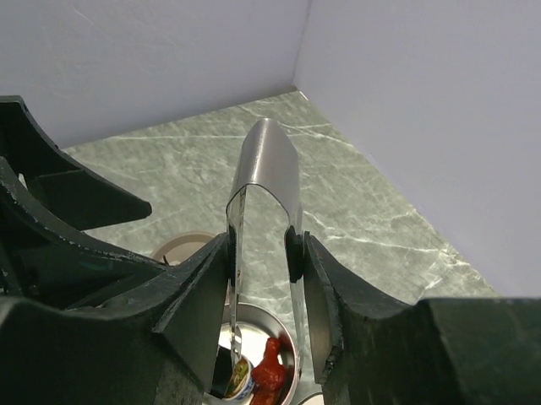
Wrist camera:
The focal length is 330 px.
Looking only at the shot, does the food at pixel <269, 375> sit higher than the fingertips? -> no
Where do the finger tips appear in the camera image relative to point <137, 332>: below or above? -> above
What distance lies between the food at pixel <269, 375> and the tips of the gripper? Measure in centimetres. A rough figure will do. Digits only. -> 21
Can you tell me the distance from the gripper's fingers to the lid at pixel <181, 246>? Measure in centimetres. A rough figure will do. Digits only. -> 29
